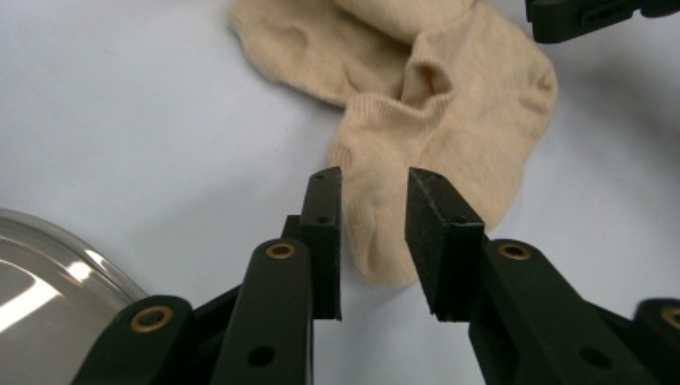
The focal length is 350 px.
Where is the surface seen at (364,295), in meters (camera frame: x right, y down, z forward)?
(0.009, 0.037, 0.124)

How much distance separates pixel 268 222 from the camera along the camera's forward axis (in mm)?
120

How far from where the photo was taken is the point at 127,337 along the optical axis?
0.053m

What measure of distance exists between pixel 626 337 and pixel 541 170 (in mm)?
134

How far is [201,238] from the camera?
0.364ft

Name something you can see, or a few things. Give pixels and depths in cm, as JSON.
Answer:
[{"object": "sock", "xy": [448, 103], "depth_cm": 13.7}]

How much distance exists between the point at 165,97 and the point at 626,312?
0.744 ft

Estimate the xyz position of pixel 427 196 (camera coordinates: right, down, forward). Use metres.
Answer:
(0.021, 0.001, 0.084)

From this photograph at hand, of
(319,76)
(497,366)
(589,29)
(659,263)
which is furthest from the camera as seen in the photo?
(659,263)

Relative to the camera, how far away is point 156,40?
0.410 ft

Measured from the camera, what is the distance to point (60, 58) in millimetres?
112

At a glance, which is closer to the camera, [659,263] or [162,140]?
[162,140]

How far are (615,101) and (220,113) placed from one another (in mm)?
241

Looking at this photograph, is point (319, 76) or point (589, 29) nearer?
point (319, 76)

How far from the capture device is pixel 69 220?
100 mm

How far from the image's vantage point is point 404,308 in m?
0.129

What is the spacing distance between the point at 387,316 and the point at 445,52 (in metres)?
0.105

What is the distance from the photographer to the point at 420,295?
0.435 ft
